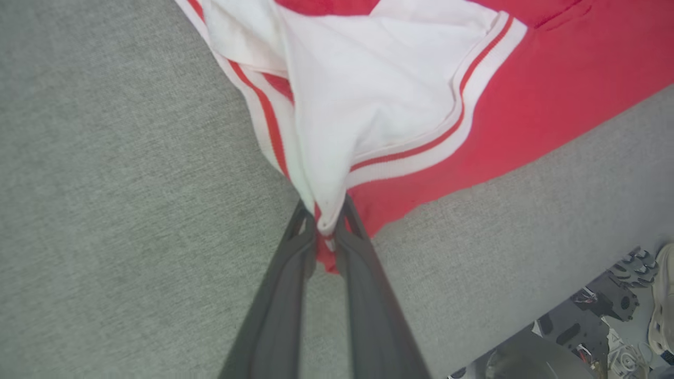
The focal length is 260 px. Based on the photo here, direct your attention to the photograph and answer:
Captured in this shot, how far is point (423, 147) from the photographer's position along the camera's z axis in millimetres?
137

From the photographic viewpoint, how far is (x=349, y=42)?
0.125m

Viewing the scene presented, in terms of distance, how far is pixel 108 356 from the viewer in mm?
121

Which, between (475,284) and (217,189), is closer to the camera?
(217,189)

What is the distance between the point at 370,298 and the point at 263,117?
0.096 meters

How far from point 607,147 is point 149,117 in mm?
299

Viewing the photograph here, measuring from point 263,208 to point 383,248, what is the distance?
0.071 m

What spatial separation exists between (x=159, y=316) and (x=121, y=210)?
0.056m

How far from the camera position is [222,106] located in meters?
0.127

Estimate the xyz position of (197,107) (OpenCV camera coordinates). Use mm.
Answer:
(-68, -36, 125)

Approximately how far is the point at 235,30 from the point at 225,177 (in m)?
0.070

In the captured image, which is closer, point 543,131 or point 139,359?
point 139,359

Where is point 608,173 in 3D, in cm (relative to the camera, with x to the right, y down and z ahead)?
(20.8, -0.6, 18.6)

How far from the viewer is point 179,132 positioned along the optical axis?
12.4 cm

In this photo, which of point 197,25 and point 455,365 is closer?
point 197,25

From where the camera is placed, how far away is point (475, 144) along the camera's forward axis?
0.149 meters

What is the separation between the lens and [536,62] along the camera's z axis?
0.151m

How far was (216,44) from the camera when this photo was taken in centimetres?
12.2

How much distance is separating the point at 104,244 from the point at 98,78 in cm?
8.0

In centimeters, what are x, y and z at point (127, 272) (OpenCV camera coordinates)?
(-10.2, 4.5, 12.1)

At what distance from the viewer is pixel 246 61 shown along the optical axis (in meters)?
0.122
